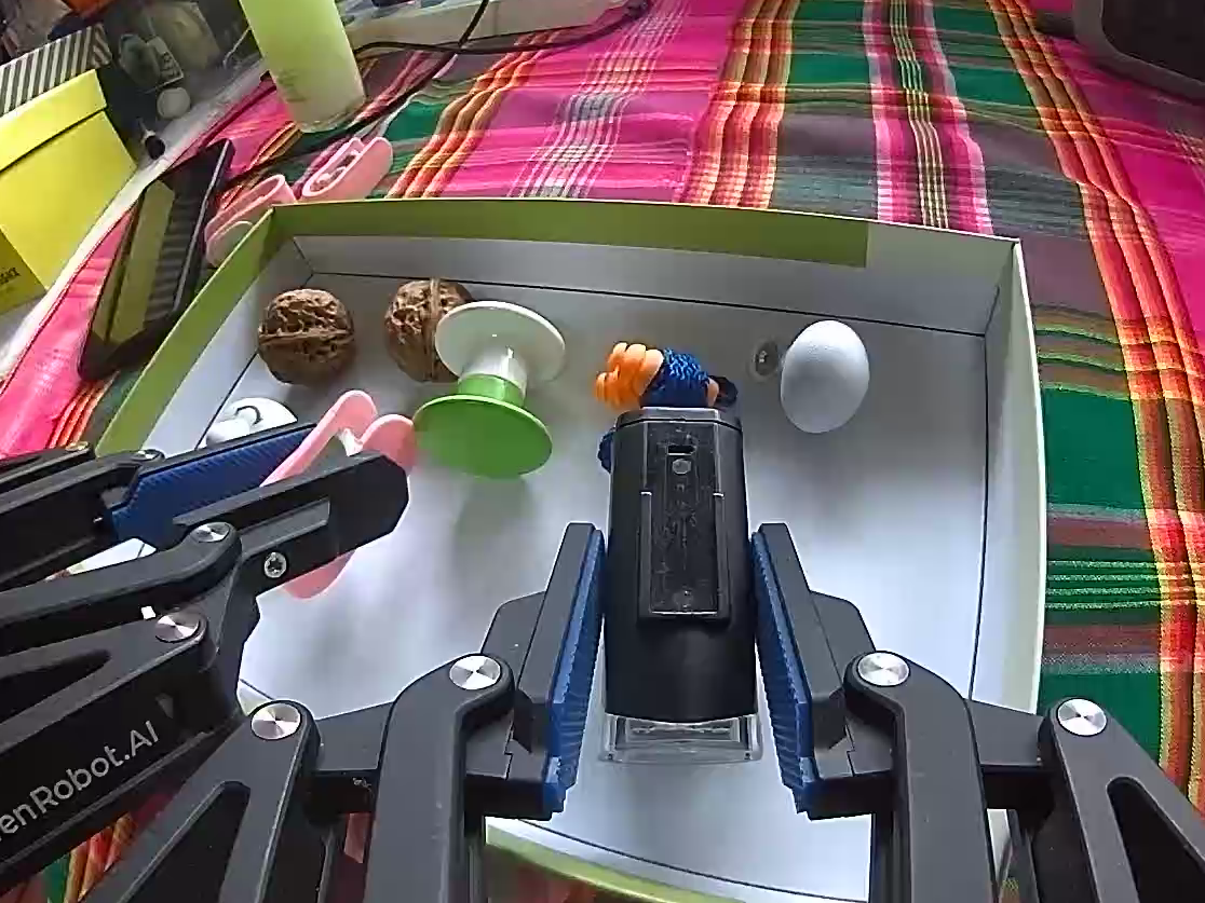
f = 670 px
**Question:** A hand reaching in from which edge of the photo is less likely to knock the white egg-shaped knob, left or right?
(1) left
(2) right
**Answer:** (1)

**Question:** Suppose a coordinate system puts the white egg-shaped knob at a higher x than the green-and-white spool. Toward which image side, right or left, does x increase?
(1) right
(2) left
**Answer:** (1)

